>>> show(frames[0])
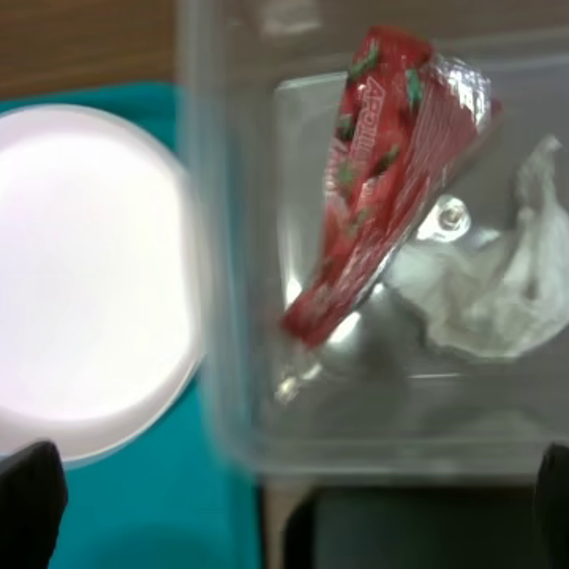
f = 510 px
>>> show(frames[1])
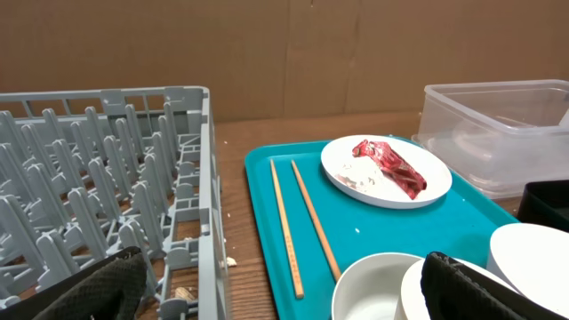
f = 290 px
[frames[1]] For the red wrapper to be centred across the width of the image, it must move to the left.
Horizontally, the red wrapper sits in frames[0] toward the right.
